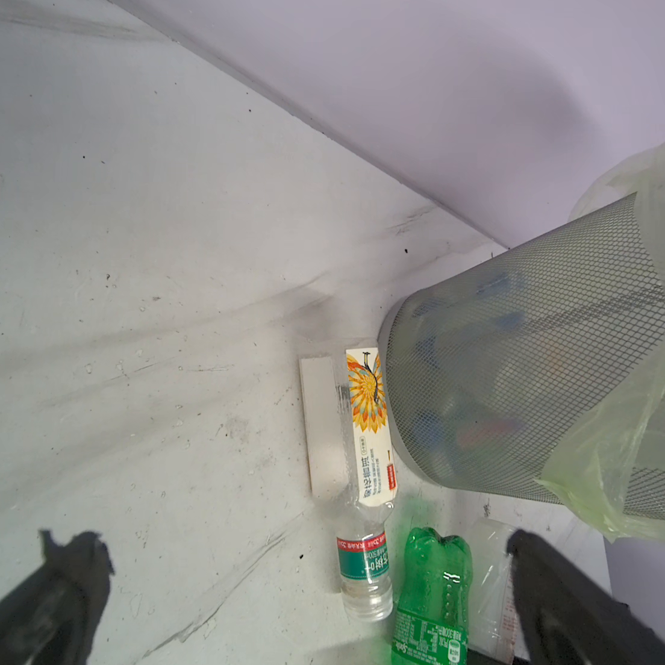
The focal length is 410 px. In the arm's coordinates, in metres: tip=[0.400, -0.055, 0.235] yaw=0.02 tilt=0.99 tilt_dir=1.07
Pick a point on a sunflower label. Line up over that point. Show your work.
Sunflower label: at (365, 372)
Where the gripper would land: (109, 507)
Offset right in the image ≈ 0.161 m
Offset up in the image ≈ 0.092 m
Image right, in the arm's axes = (cos(yaw), sin(yaw)) = (cos(0.02), sin(0.02)) = (1.000, 0.020)
Image up, in the arm's axes = (-sin(yaw), cos(yaw)) = (-0.020, 1.000)
Move = offset right * image right + offset up * image up = 0.161 * (1.000, 0.020) + 0.092 * (-0.020, 1.000) = (0.159, 0.095) m
Target = tip + move = (0.400, -0.055) + (0.159, 0.095) = (0.559, 0.040) m
Distance to move = sqrt(0.159^2 + 0.095^2) = 0.185 m
Lined up to begin with (within 0.02 m)? 0.185 >= 0.02, so no
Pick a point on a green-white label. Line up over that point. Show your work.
Green-white label: at (433, 643)
Where the gripper would land: (109, 507)
Offset right in the image ≈ 0.251 m
Offset up in the image ≈ -0.104 m
Image right, in the arm's axes = (cos(yaw), sin(yaw)) = (cos(0.02), sin(0.02)) = (1.000, 0.020)
Image up, in the arm's axes = (-sin(yaw), cos(yaw)) = (-0.020, 1.000)
Move = offset right * image right + offset up * image up = 0.251 * (1.000, 0.020) + (-0.104) * (-0.020, 1.000) = (0.253, -0.099) m
Target = tip + move = (0.400, -0.055) + (0.253, -0.099) = (0.653, -0.154) m
Distance to move = sqrt(0.253^2 + (-0.099)^2) = 0.272 m
Lined up to begin with (within 0.02 m)? 0.272 >= 0.02, so no
